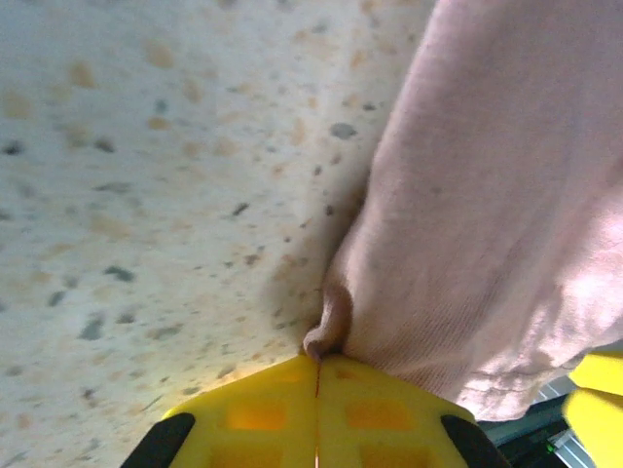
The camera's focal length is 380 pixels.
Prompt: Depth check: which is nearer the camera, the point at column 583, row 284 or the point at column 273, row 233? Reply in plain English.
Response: It looks like the point at column 273, row 233 is nearer.

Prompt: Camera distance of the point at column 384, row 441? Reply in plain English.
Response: Looks like 5.7 cm.

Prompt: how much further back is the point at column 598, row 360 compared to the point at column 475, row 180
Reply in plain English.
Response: The point at column 598, row 360 is 12.0 cm farther back.

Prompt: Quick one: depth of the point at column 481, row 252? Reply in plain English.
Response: The point at column 481, row 252 sits about 8.9 cm away.

